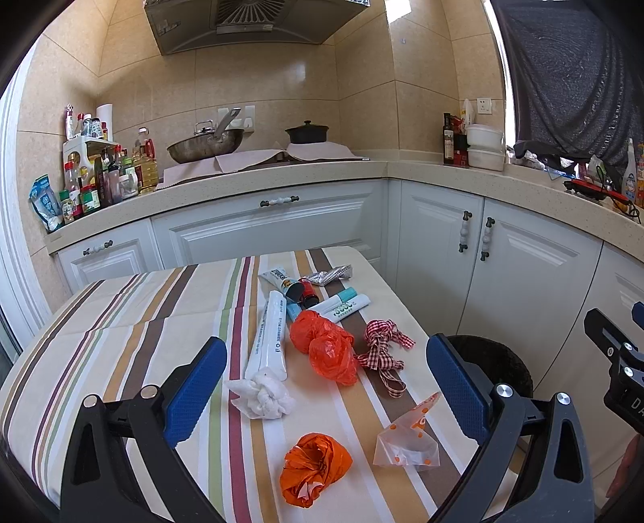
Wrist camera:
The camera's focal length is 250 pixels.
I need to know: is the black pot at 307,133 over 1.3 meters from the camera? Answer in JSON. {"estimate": false}
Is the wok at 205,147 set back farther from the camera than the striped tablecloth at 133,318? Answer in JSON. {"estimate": true}
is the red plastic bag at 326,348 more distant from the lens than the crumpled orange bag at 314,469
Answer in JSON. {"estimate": true}
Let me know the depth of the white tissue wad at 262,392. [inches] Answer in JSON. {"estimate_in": 7.2}
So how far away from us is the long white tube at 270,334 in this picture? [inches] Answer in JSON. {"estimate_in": 10.5}
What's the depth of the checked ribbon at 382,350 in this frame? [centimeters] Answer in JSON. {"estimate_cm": 23.7}
